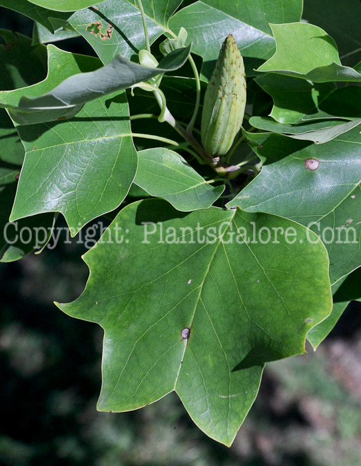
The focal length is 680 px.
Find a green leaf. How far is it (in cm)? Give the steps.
Location: (200, 301)
Endpoints: (64, 311), (326, 279)
Size in the image = sqrt((326 - 64)**2 + (311 - 279)**2) = 264 px
True size ~ 13.3 cm
Depth = focal length * true size / size in the image = 680 * 13.3 / 264 = 34.3 cm
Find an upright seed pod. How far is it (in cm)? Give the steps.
Location: (224, 100)
Endpoints: (215, 155), (232, 36)
Size in the image = sqrt((232 - 215)**2 + (155 - 36)**2) = 120 px
True size ~ 5.9 cm
Depth = focal length * true size / size in the image = 680 * 5.9 / 120 = 33.4 cm
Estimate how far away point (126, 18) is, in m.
0.348
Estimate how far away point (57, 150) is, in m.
0.339
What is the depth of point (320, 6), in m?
0.375
